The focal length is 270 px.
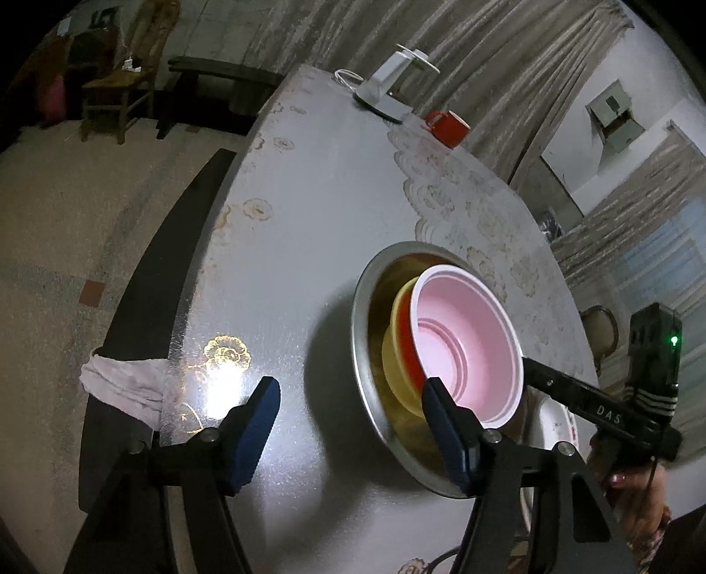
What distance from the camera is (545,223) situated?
2.20 meters

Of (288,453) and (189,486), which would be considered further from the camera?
(288,453)

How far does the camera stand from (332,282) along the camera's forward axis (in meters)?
0.20

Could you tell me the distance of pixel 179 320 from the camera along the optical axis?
0.445 ft

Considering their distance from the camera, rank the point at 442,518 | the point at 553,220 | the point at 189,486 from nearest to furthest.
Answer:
the point at 189,486 → the point at 442,518 → the point at 553,220

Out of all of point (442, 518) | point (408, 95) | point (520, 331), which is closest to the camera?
point (442, 518)

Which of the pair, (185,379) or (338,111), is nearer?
(185,379)

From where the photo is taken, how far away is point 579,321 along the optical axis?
2.046 ft

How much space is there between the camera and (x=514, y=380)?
0.567 ft

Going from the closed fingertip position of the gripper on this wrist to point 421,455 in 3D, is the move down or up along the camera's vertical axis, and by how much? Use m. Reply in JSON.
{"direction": "down", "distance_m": 0.038}

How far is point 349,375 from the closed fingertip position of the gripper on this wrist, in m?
0.05

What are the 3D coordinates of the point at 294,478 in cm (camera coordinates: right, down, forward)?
(-3.1, 9.5, 12.8)

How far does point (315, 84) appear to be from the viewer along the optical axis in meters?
0.42

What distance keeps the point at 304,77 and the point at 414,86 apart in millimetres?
1402

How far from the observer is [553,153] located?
1700 millimetres

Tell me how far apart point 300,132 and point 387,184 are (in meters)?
0.13

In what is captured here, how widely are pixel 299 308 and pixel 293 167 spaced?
159mm

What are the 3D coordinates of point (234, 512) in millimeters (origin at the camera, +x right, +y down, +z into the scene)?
(-61, 107, 102)

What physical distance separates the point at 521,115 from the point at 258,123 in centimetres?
195.9

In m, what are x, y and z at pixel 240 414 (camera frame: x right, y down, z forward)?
(-0.039, 0.038, 0.085)

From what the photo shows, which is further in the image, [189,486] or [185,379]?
[185,379]

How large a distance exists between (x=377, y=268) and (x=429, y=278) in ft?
0.13

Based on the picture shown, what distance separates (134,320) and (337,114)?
1.646 ft

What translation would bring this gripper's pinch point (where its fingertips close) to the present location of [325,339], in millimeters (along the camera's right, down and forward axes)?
(-17, -14, 48)

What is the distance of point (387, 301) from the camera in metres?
0.16

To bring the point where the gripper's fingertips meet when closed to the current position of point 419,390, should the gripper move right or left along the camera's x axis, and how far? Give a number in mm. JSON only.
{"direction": "right", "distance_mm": 36}

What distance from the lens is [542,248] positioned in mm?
682
